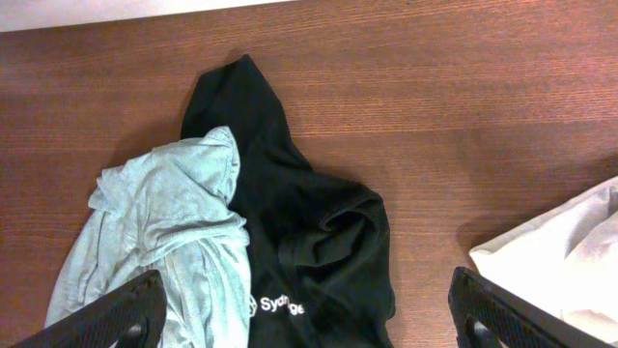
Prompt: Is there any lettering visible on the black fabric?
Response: Yes, there is.

Prompt: How far does the hand need to go straight ahead to be even with the grey-blue shirt seen at 165,232? No need to be exact.
Response: 17 cm

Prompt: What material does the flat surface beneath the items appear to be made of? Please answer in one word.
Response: Wood

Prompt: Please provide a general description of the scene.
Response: Several rumpled pieces of fabric, which appear to be garments, lie on a dark brown wooden surface. A pale grey-blue piece and a black piece with white lettering lie together on the left, while a white piece is partly visible at the right edge. Two dark gripper fingers extend into view from the bottom of the image.

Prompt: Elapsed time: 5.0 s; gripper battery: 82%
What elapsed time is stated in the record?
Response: 5.0 s

